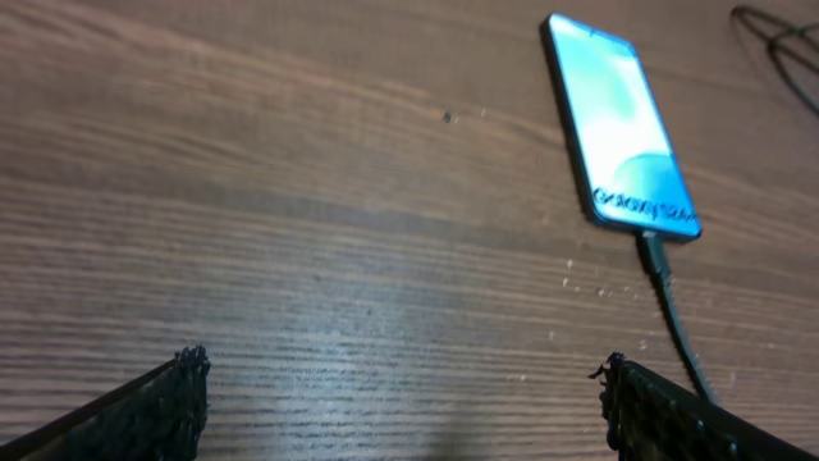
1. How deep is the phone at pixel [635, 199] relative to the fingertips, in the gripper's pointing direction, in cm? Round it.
13 cm
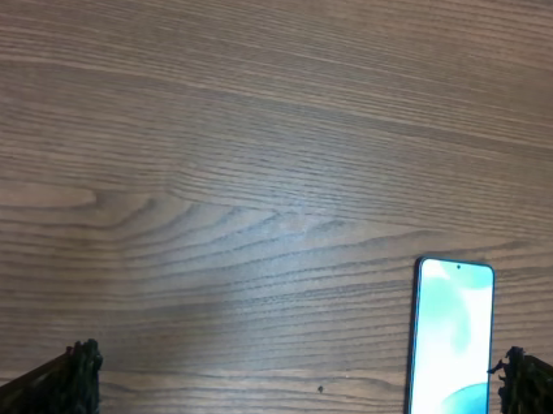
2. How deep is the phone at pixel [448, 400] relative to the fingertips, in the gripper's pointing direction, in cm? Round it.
18 cm
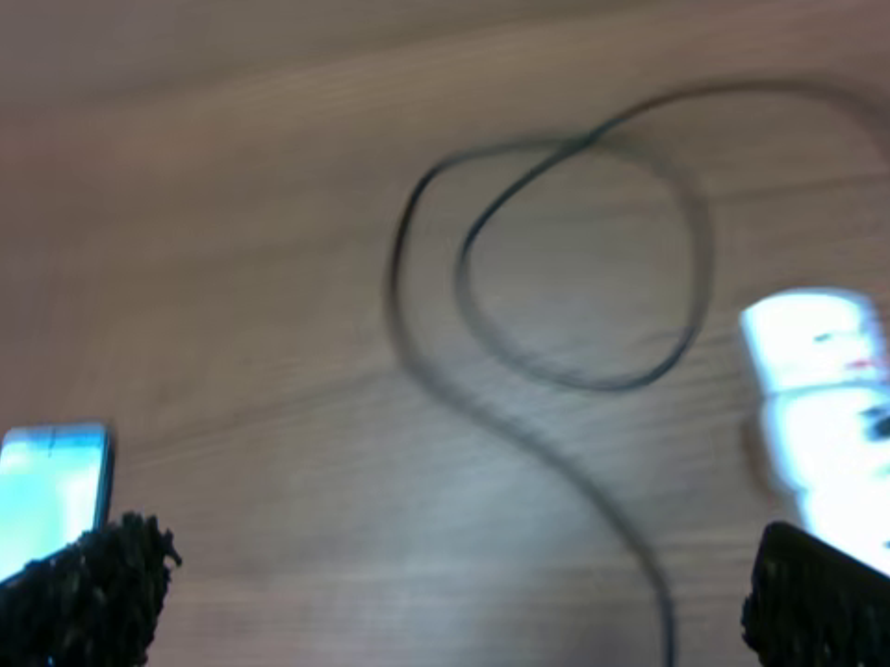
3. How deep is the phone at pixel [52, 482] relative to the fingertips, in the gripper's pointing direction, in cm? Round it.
22 cm
